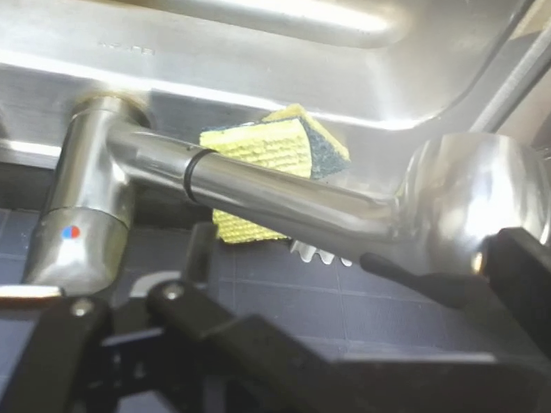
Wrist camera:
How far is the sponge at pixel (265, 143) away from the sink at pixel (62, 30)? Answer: around 16 cm
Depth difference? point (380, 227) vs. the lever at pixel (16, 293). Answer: around 3 cm
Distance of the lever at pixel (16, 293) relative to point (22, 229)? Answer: around 28 cm
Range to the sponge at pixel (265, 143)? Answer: around 33 cm
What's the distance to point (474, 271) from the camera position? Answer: around 17 cm
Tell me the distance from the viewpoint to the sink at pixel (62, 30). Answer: around 35 cm
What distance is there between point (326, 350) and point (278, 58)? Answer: around 24 cm
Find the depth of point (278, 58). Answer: around 40 cm
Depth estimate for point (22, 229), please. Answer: around 42 cm
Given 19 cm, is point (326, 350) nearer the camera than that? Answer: no
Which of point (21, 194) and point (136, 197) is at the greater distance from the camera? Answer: point (21, 194)
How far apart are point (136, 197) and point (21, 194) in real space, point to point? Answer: around 15 cm
